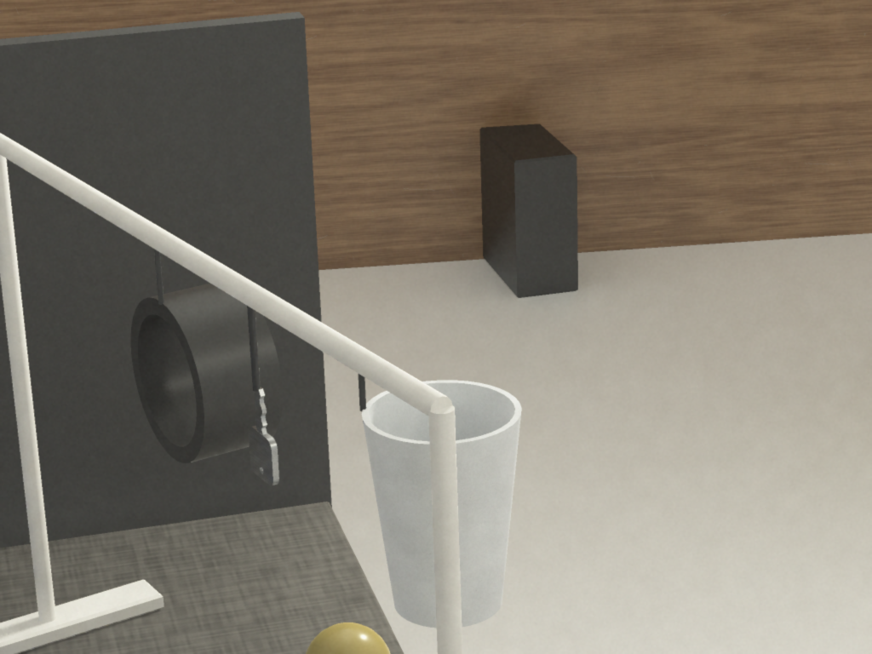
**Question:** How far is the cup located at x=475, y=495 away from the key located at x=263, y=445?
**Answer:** 0.17 meters

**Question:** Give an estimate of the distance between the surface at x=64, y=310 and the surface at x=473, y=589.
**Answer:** 0.68 meters

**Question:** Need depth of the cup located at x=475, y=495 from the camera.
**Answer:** 1.00 meters

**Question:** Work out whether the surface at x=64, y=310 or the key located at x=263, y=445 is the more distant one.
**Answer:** the surface at x=64, y=310

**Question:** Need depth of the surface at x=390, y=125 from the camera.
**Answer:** 4.08 meters

